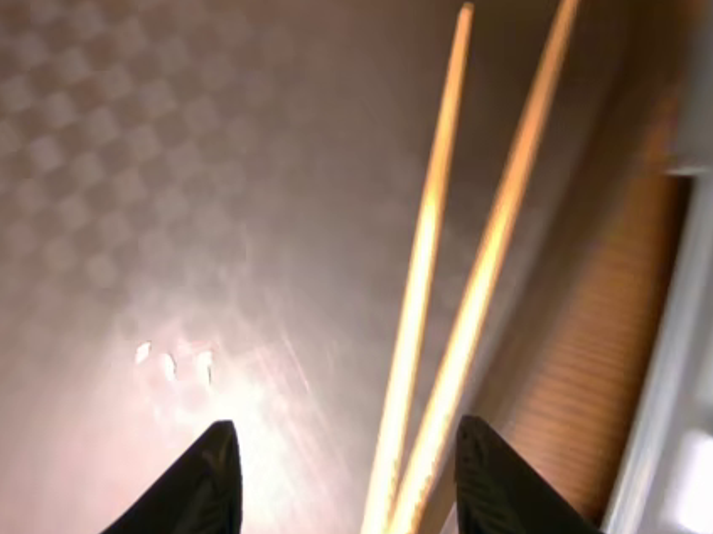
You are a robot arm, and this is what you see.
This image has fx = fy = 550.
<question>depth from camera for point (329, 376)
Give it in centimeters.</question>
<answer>21.4 cm</answer>
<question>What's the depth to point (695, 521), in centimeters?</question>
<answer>15.8 cm</answer>
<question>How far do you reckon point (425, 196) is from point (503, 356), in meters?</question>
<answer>0.068 m</answer>
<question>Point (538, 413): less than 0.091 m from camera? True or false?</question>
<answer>False</answer>
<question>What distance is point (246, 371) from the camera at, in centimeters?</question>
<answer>21.6 cm</answer>
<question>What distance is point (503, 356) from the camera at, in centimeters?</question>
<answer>21.0 cm</answer>
